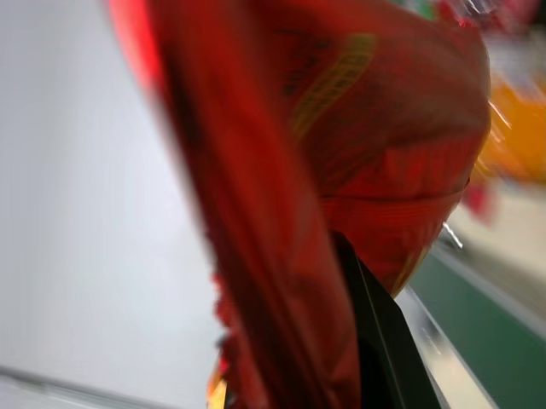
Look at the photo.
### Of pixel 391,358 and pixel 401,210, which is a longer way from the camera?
pixel 401,210

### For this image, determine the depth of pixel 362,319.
about 6.7 cm

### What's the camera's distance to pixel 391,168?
about 10.2 cm

